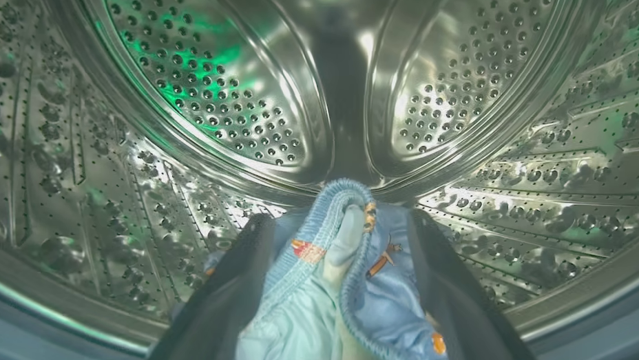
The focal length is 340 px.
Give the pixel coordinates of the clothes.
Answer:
[321,332]

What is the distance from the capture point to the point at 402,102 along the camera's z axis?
1.234 ft

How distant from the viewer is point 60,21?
291 mm

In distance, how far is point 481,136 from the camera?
370mm

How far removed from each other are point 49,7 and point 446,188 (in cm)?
41.4

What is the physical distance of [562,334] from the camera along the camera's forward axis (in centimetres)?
13.3

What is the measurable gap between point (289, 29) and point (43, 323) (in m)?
0.304

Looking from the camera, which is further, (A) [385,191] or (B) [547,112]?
(A) [385,191]

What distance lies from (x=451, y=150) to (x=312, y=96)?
0.574 feet

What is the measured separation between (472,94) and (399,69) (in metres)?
0.088

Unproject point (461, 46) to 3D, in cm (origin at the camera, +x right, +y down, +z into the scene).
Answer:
(15.1, -14.1, 34.1)

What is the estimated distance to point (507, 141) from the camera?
347 mm

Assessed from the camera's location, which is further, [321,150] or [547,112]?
[321,150]

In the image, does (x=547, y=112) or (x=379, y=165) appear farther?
(x=379, y=165)

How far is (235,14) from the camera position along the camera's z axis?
342mm

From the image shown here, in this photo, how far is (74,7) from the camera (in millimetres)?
302

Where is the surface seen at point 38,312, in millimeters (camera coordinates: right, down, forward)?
(-114, 54, 141)

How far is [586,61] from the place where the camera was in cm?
28.2
